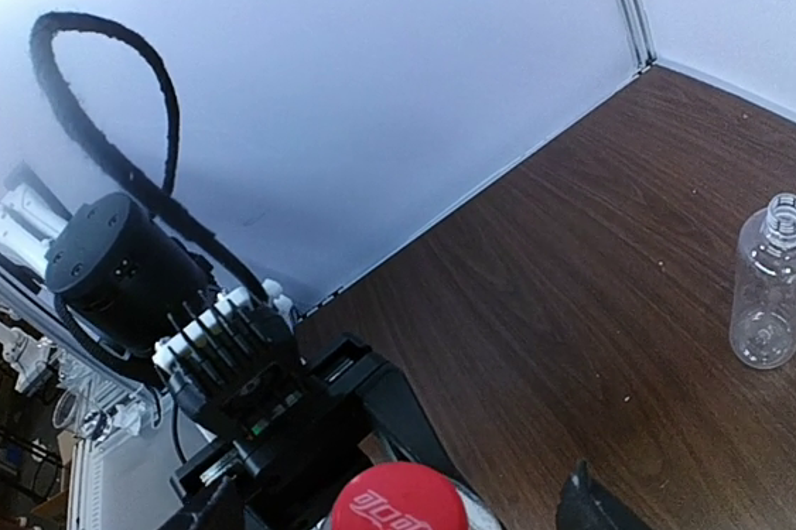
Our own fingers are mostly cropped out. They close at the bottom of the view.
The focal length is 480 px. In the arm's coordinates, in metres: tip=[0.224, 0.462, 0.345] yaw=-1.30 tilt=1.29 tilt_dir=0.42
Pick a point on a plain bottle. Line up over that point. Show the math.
Plain bottle: pixel (776, 283)
Going straight down, the gripper lands at: (400, 507)
Offset right in the image ≈ 0.182 m
Offset up in the image ≈ 0.135 m
Image right, in the arm's axes = (cos(yaw), sin(yaw)) = (cos(-1.30), sin(-1.30)) = (0.267, -0.964)
Image up, in the arm's axes = (-sin(yaw), cos(yaw)) = (0.964, 0.267)
Move = offset right * image right + offset up * image up = 0.182 * (0.267, -0.964) + 0.135 * (0.964, 0.267) = (0.179, -0.139) m
New position = tip + move = (0.224, 0.462) + (0.179, -0.139) = (0.403, 0.323) m
Length of the move = sqrt(0.179^2 + (-0.139)^2) = 0.227 m
Already lined up (within 0.02 m)? 0.227 >= 0.02, so no
